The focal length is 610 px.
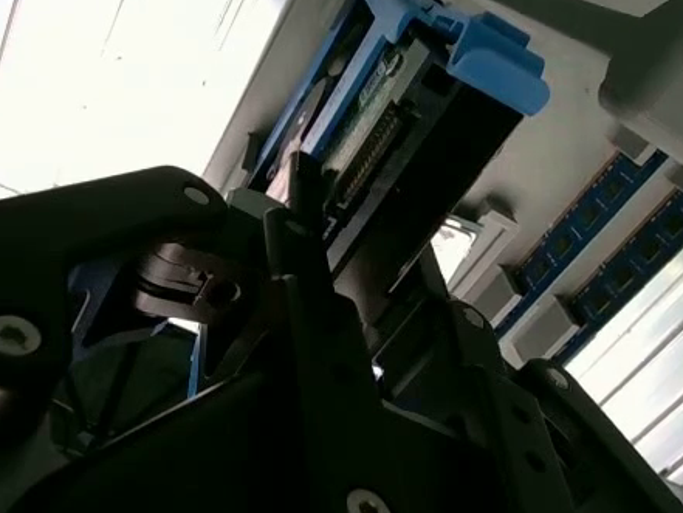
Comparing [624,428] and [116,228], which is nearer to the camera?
[116,228]

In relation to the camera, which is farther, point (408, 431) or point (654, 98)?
point (654, 98)

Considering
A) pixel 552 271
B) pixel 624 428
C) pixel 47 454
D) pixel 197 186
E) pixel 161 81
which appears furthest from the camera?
pixel 624 428

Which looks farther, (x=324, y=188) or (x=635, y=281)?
(x=635, y=281)

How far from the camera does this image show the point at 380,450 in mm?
75

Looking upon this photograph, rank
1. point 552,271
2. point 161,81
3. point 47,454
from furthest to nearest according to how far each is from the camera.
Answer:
point 552,271
point 161,81
point 47,454

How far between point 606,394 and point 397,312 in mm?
280

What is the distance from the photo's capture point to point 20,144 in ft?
0.899

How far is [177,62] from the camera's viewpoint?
26.0 cm

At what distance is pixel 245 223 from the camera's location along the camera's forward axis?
0.118 meters

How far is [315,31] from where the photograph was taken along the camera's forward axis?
0.832 feet

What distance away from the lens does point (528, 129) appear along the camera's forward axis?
27.6 cm

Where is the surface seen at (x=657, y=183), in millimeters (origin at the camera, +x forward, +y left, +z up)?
(292, -145, 34)

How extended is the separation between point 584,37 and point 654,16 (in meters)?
0.022

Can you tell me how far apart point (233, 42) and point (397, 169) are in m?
0.162

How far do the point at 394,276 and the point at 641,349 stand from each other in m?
0.272

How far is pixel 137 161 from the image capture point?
282mm

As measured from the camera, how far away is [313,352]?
0.278 ft

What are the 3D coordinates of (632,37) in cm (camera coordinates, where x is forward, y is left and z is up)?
(13.6, -6.2, 4.7)

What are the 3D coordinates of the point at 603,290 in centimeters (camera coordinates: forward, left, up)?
(30.5, -12.6, -1.7)

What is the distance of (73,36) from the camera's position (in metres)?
0.252
